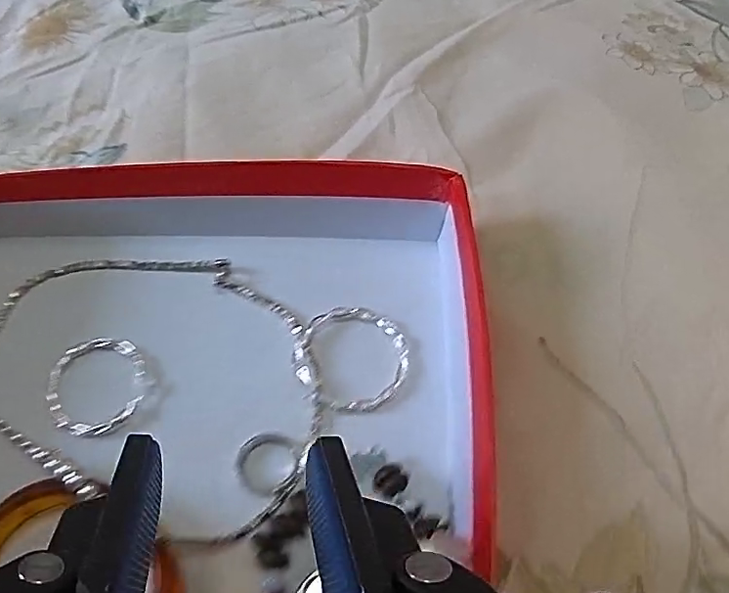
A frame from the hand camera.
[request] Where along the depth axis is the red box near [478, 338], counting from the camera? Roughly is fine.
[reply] 18 cm
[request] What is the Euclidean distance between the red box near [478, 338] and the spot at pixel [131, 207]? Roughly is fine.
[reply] 14 cm
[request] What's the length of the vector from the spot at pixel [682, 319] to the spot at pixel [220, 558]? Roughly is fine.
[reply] 18 cm
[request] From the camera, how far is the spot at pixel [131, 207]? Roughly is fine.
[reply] 22 cm
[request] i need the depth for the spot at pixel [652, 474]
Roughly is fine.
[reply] 17 cm
